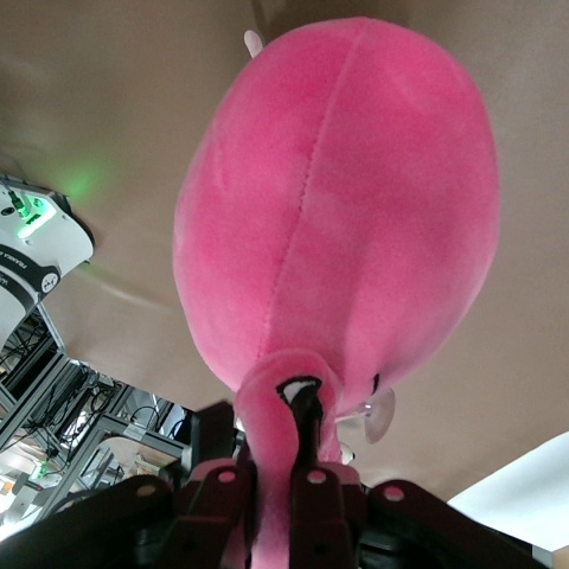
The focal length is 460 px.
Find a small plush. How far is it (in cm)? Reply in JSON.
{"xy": [336, 230], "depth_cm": 15.0}
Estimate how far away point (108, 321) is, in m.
1.143
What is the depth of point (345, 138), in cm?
15.1
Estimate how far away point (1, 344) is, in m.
0.729
